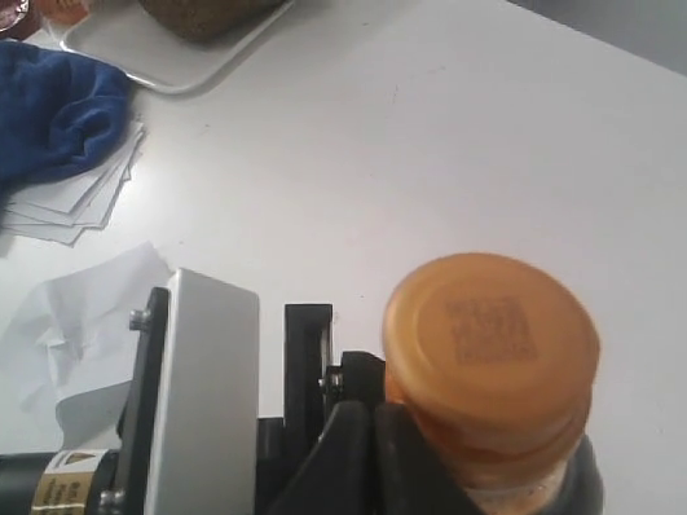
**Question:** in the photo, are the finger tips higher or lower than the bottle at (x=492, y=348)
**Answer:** Lower

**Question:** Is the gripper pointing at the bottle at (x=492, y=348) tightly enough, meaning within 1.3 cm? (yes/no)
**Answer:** No

